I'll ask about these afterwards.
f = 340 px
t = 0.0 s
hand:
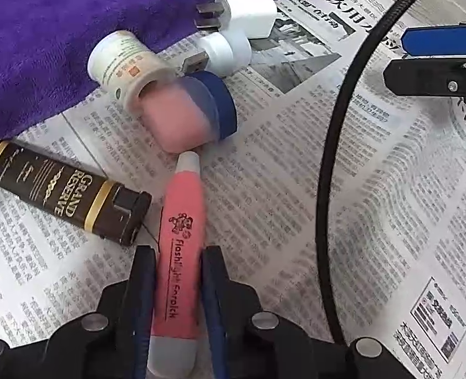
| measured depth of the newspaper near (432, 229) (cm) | 15.1 |
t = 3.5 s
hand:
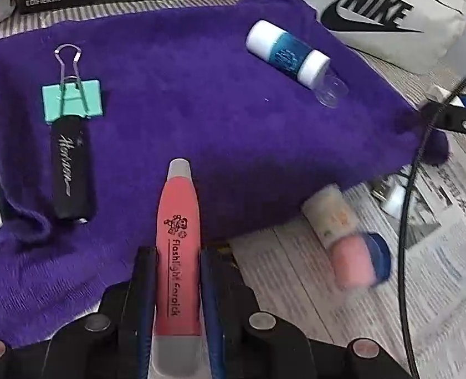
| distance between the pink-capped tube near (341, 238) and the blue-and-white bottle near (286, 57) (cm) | 17.5 |
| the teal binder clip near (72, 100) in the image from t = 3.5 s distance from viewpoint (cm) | 21.4 |
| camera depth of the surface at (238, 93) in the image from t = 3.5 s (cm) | 27.9 |
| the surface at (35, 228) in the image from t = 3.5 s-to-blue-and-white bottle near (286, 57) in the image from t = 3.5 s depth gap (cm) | 14.5 |
